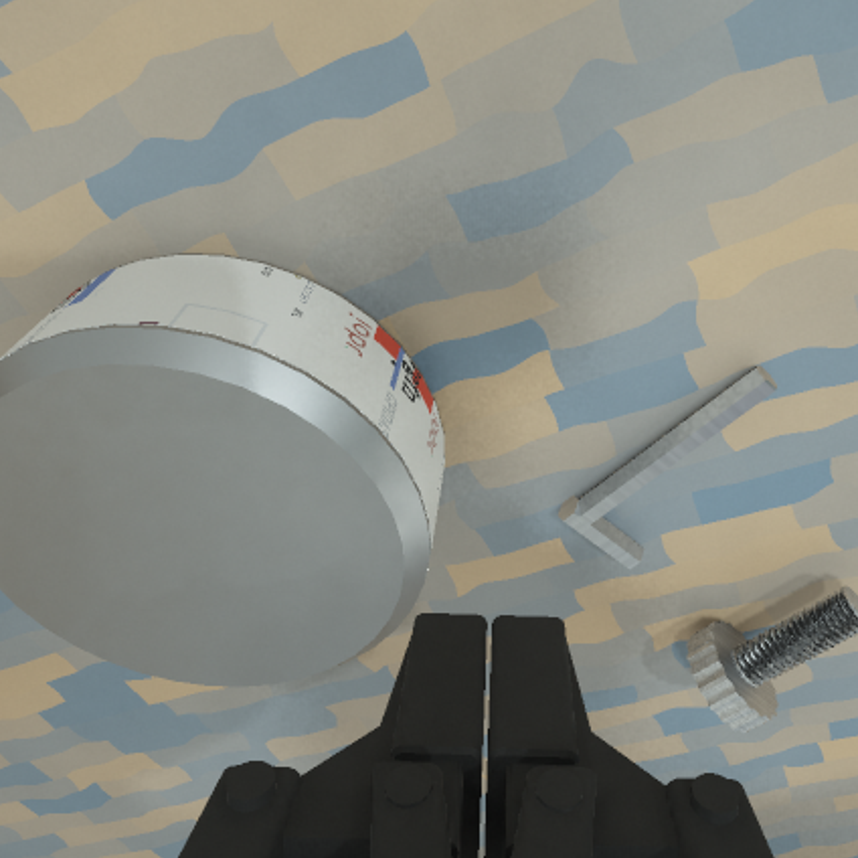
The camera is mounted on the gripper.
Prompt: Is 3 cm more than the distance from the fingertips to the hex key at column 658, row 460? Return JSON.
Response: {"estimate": false}

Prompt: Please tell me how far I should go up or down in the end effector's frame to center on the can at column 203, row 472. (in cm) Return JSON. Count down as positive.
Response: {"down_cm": -1.6}

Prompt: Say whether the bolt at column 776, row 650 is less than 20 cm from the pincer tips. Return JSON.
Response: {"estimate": true}

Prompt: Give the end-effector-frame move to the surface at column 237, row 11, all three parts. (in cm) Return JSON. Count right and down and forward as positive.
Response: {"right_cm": -4.0, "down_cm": -8.7, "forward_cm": 4.6}

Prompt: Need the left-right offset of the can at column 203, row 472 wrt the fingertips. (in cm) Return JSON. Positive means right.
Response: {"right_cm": -4.7}

